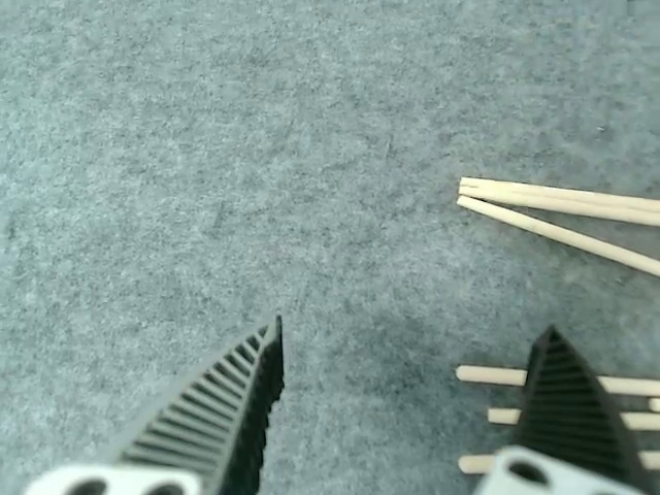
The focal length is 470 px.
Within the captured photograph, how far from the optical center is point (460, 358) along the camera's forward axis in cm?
16.7

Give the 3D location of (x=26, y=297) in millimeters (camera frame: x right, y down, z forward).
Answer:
(-121, 23, 195)

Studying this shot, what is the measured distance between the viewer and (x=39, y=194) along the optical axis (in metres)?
0.212

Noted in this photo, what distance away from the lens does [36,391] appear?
18.1 centimetres

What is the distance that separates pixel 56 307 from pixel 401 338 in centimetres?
14.0

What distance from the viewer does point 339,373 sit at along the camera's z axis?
0.558 feet

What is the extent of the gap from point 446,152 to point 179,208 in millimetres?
116

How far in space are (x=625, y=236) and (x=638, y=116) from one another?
5.4 centimetres

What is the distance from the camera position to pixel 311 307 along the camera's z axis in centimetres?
18.0

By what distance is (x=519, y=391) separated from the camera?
0.161m

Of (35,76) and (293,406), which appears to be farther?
(35,76)

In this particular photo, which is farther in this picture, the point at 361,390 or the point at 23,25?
the point at 23,25

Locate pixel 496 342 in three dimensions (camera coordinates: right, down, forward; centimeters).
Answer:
(6.3, 3.6, 16.6)

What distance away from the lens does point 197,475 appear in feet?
0.253

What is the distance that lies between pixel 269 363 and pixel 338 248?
83 millimetres

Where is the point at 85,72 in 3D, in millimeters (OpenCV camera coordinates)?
(-116, -84, 233)

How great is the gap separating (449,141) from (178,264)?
0.407ft

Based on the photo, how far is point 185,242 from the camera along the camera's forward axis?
0.645 ft

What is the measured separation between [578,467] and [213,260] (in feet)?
0.482

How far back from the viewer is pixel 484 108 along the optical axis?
201 mm
